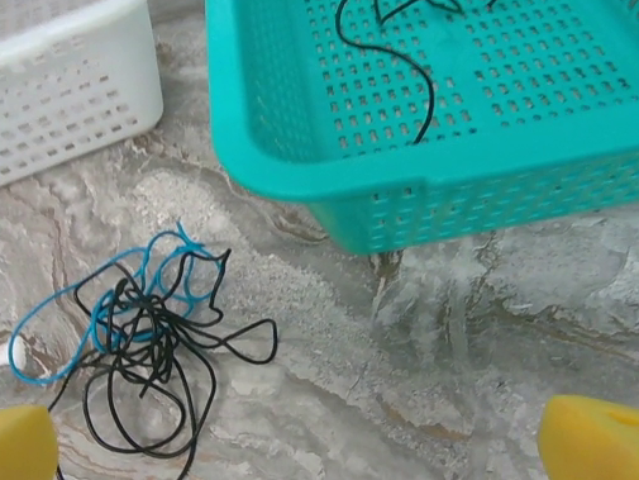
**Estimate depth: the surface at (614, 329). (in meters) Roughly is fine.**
0.22 m.

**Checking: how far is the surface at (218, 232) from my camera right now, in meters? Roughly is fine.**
Approximately 0.27 m.

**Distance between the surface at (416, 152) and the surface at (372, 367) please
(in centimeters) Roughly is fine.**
That's roughly 11 cm.

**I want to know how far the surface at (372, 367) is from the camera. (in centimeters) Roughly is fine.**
I'd say 22 cm.

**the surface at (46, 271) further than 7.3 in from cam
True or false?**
True.

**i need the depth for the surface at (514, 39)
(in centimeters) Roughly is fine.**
That's 32 cm.

